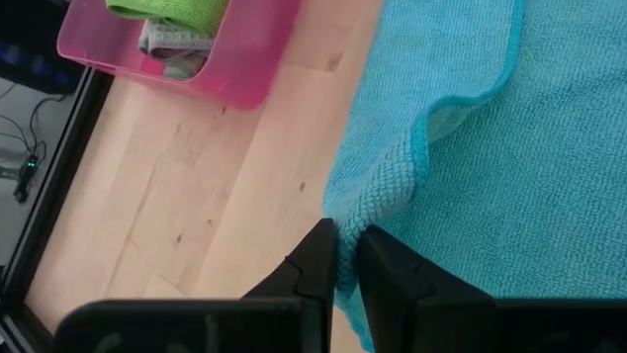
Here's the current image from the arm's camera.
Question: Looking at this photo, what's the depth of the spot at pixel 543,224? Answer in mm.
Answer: Roughly 155 mm.

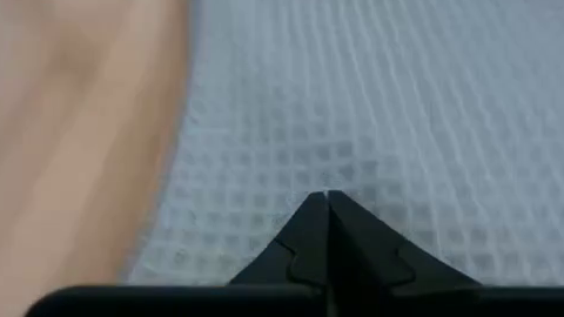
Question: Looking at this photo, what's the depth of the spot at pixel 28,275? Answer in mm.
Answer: Roughly 123 mm.

